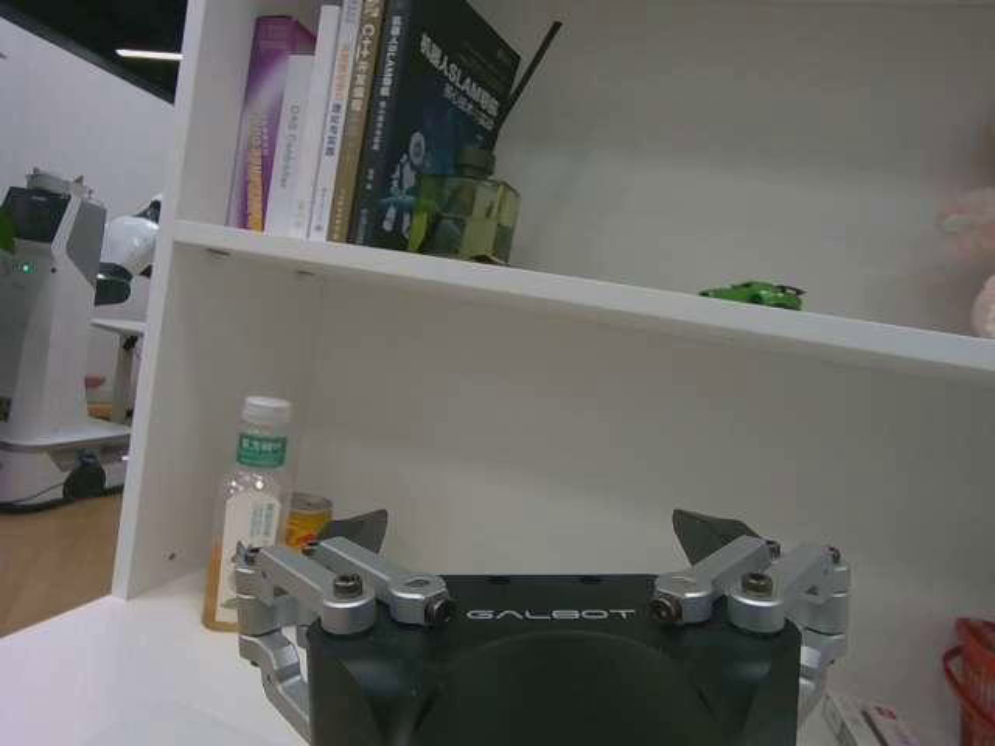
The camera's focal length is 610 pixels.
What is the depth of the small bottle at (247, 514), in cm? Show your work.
Actual span ≈ 5.6 cm
Opposite edges: (217, 510), (283, 519)
Apparent span = √((283 - 217)² + (519 - 510)²) = 67 px
Depth = focal length × actual span / apparent span = 610 × 5.6 / 67 = 51.0 cm
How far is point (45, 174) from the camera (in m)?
2.40
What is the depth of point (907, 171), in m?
0.57
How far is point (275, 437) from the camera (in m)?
0.53
